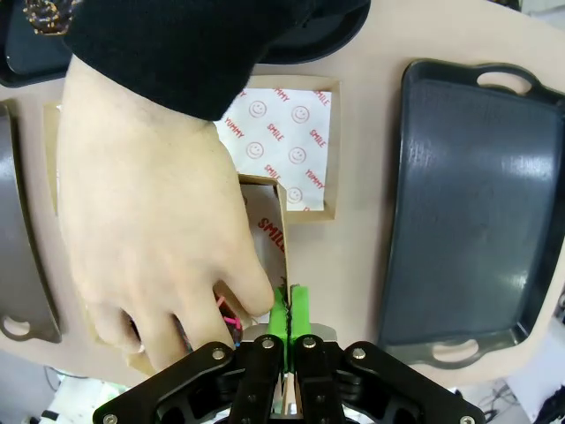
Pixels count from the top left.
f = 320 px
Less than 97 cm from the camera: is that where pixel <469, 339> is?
Yes
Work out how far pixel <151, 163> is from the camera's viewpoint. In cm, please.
It's 11.5 cm away.
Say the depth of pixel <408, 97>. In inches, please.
That's 11.8 in.
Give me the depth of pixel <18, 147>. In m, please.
Depth: 0.333 m.
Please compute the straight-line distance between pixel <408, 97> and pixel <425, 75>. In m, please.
My estimate is 0.035 m.
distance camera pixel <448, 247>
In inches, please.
Roughly 14.3 in from the viewpoint.
